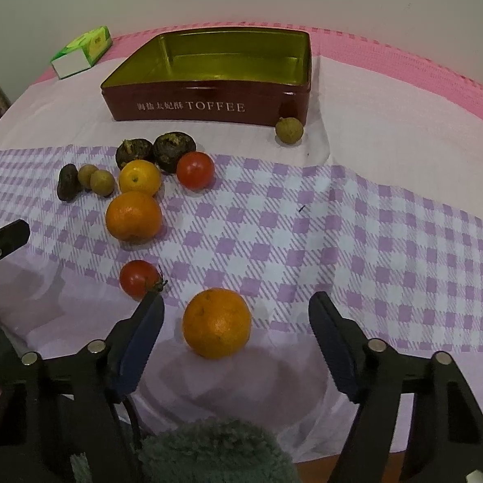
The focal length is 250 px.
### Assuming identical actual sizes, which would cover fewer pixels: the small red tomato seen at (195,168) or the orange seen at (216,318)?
the small red tomato

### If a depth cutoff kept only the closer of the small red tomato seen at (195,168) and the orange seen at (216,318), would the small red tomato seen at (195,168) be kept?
no

